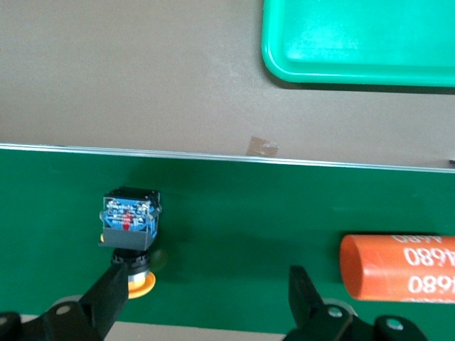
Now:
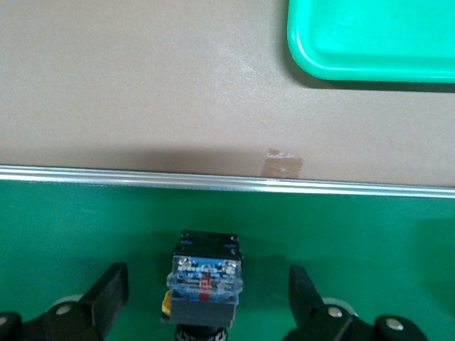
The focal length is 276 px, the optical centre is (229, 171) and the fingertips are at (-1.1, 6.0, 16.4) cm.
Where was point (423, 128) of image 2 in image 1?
[375, 121]
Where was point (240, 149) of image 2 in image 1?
[229, 136]
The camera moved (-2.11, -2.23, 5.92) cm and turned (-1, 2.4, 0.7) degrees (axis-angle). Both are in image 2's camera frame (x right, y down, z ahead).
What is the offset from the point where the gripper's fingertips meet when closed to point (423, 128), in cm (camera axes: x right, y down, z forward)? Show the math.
In image 1: (375, 121)
Lens distortion: small
Without the rotation = (375, 121) rotated by (1, -2.4, -0.7) degrees = (360, 115)
Shift in x = 360 − 423 = -63 px
Pixels from centre = 360 − 229 = 131 px
Depth = (focal length × move right − pixels from centre × move ahead) ÷ shift = (276 × (-2.11) − 131 × 5.92) ÷ (-63) = (-582.36 − 775.52) ÷ (-63) = -1357.88 ÷ (-63) = 21.6 cm
Right of the camera ≈ 15.4 cm
Down from the camera ≈ -3.5 cm
From the fingertips = (right, down, depth) − fingertips = (15.4, -3.5, 21.6) − (-1.1, 6.0, 16.4) = (16.5, -9.5, 5.2) cm
Between the fingers? no
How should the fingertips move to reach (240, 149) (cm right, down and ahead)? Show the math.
In image 1: (229, 136)
Lens distortion: small
Without the rotation = (229, 136) rotated by (1, -2.4, -0.7) degrees = (217, 131)
Shift in x = 217 − 240 = -23 px
Pixels from centre = 217 − 229 = -12 px
Depth = (focal length × move right − pixels from centre × move ahead) ÷ shift = (276 × (-2.11) − (-12) × 5.92) ÷ (-23) = (-582.36 − (-71.04)) ÷ (-23) = -511.32 ÷ (-23) = 22.2 cm
Right of the camera = (x − centre x) × depth ÷ focal length = (240 − 229) × 22.2 ÷ 276 = 0.9 cm
Down from the camera = (y − centre y) × depth ÷ focal length = (149 − 171) × 22.2 ÷ 276 = -1.8 cm
From the fingertips = (right, down, depth) − fingertips = (0.9, -1.8, 22.2) − (-1.1, 6.0, 16.4) = (2.0, -7.8, 5.8) cm
Between the fingers? no
